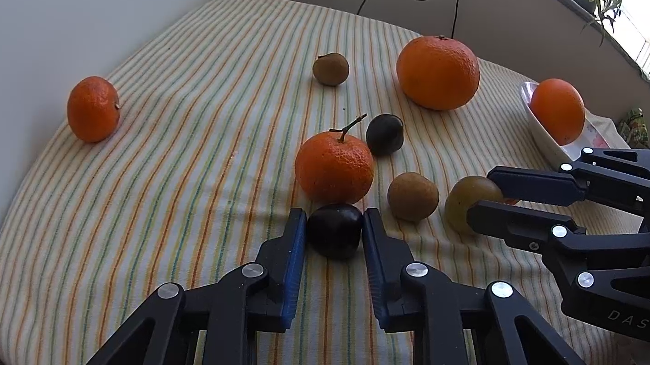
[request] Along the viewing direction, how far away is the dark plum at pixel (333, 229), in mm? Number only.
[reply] 109
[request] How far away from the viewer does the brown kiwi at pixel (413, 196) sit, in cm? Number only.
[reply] 13.1
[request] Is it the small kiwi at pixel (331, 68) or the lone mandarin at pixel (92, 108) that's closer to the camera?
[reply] lone mandarin
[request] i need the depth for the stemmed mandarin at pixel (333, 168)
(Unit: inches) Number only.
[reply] 4.8
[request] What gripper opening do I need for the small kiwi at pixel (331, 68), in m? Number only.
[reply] 0.028
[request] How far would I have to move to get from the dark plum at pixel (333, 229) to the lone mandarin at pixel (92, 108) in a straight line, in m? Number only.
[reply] 0.143
